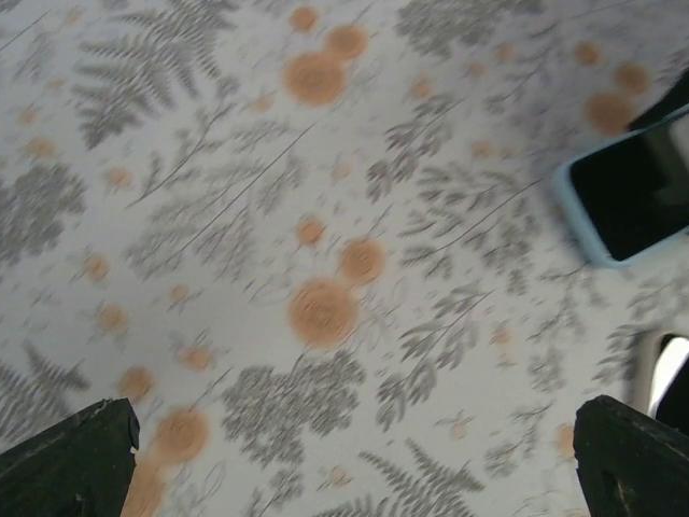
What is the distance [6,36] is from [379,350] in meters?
0.349

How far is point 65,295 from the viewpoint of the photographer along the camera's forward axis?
28.0cm

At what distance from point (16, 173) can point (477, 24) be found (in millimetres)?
349

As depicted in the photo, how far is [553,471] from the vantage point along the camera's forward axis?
0.265m

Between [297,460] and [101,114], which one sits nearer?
[297,460]

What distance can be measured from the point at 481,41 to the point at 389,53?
0.243 feet

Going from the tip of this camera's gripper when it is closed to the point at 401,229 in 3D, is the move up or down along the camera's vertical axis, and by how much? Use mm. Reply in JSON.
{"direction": "up", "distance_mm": 53}

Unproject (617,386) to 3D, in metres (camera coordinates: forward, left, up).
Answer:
(0.282, -0.166, -0.078)

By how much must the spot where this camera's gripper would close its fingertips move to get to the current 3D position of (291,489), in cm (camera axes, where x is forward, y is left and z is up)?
(15.9, 3.1, -9.2)

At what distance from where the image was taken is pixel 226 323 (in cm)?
28.0

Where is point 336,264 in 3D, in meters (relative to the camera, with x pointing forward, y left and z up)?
(0.296, 0.005, -0.004)

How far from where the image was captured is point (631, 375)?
0.284 meters

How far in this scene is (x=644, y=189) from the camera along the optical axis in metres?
0.301

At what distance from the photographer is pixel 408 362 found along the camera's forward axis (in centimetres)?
27.9

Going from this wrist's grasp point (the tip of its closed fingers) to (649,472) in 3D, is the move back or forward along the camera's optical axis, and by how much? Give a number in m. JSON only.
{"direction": "back", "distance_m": 0.024}

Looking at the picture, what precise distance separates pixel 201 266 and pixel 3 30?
0.785 feet

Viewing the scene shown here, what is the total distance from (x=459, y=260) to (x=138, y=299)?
0.202 m

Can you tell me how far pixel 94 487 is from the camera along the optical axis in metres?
0.082

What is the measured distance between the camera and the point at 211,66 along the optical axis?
0.337 m

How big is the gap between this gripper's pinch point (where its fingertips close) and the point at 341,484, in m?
0.185

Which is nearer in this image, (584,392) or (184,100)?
(584,392)

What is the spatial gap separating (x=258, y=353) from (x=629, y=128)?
284 mm

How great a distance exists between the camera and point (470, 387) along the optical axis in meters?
0.277

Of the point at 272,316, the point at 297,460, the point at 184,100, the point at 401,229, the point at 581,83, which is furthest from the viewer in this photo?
the point at 581,83

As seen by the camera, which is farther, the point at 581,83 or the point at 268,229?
the point at 581,83

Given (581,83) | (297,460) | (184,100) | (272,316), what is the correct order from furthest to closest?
(581,83) → (184,100) → (272,316) → (297,460)

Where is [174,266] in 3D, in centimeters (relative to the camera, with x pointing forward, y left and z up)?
(29.0, 10.6, -0.5)
